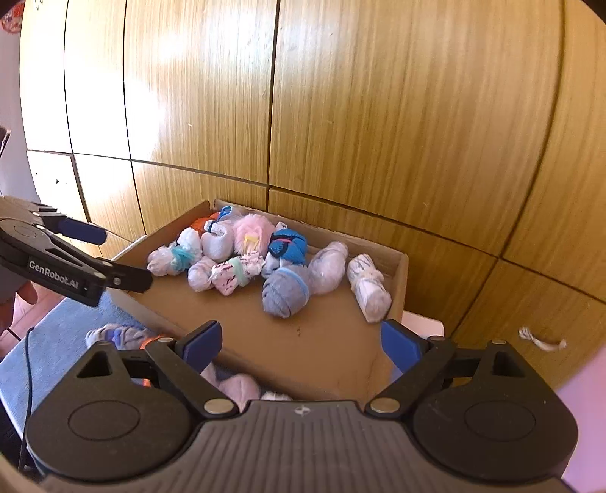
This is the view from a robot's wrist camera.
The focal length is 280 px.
How much is the distance from the spot at pixel (x=327, y=285) to the spot at pixel (x=94, y=280)? [cm] Just the number.
=> 24.8
closer to camera: the spot at pixel (x=226, y=186) or the spot at pixel (x=374, y=222)?
=> spot at pixel (x=374, y=222)
Measure the spot at pixel (x=403, y=103) to the spot at pixel (x=226, y=186), straight line. [cm] Just the number.
=> 29.0
Let me know the depth of the spot at pixel (x=403, y=103). [cm] Just the number.
=> 26.0
What depth does the camera see the spot at pixel (x=94, y=280) at? [cm] Just the number.
=> 12.7
